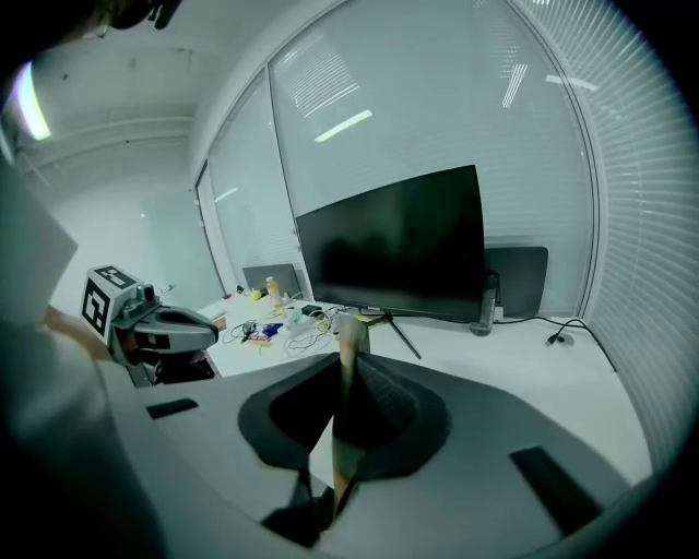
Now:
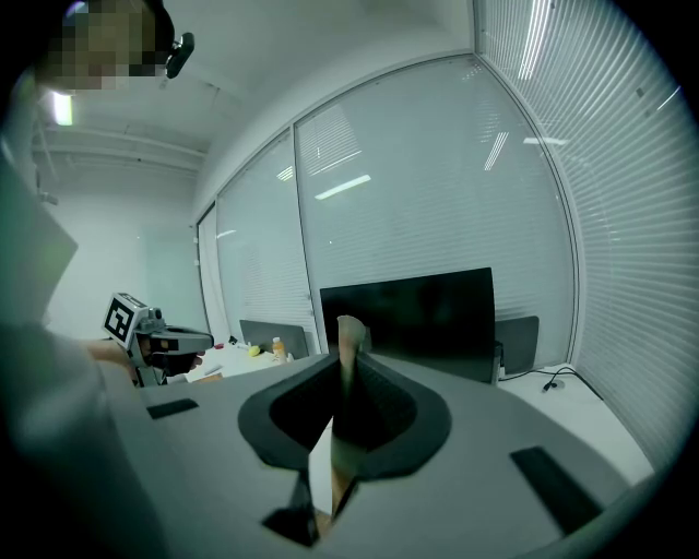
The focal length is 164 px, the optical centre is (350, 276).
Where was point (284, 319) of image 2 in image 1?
[277, 259]
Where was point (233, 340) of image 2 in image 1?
[239, 289]
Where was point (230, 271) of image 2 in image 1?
[229, 223]
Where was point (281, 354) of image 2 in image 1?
[275, 293]
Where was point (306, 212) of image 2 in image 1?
[287, 149]
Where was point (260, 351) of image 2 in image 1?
[261, 294]
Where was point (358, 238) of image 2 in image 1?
[336, 163]
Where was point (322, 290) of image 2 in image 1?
[299, 220]
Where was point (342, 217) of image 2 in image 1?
[319, 144]
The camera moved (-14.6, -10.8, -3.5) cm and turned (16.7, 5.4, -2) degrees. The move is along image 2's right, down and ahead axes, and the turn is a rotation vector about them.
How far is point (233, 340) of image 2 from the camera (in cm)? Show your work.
Same point in image 1: (239, 289)
Lens distortion: too large to triangulate
Estimated depth ≈ 132.8 cm
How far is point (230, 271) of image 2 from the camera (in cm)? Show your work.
Same point in image 1: (229, 223)
Lens distortion: too large to triangulate
Estimated depth ≈ 135.3 cm
